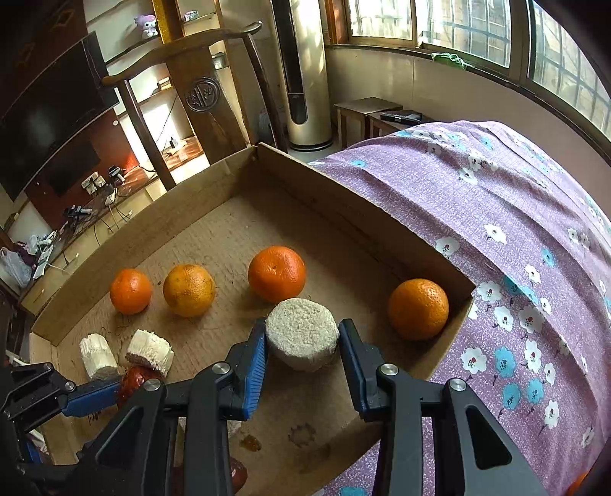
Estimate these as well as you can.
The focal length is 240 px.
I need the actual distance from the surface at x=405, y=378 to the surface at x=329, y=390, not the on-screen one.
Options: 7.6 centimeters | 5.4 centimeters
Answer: 5.4 centimeters
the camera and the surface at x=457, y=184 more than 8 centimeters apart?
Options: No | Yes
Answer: Yes
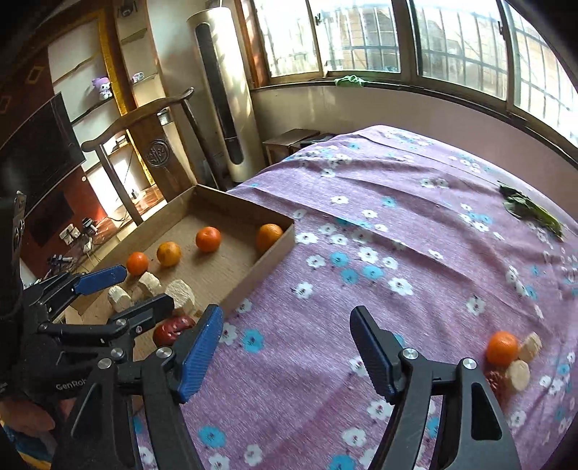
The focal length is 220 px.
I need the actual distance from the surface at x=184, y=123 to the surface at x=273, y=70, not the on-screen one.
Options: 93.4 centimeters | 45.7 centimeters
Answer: 93.4 centimeters
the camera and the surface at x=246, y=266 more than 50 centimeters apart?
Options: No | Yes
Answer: No
